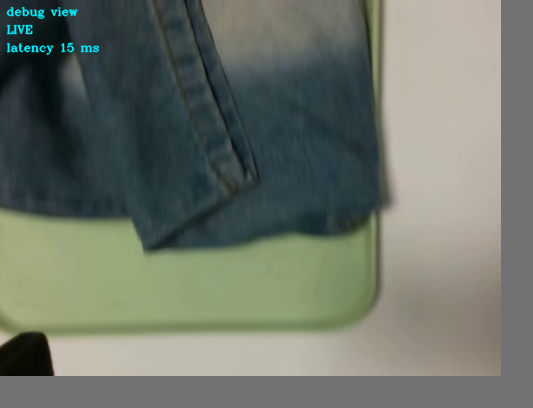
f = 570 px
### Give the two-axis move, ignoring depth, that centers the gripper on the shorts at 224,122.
2.6 cm left; 0.4 cm up

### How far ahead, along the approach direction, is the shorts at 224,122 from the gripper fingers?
approx. 22.2 cm

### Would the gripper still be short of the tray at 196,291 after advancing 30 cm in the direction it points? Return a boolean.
false

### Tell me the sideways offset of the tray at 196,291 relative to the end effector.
4.7 cm left

